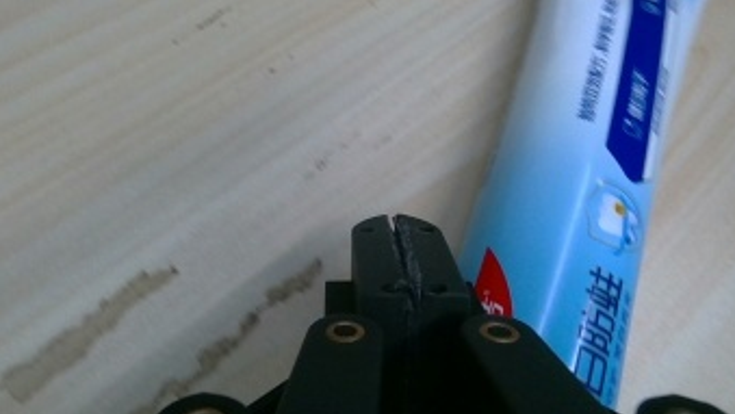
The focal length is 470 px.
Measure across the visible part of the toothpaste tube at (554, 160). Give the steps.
True size ~ 4.1 cm
Edges: (499, 148), (653, 183)
Size in pixels = sqrt((653 - 499)**2 + (183 - 148)**2) = 158 px
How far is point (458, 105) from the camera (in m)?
0.143
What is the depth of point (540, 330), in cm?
8.9
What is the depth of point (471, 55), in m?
0.149
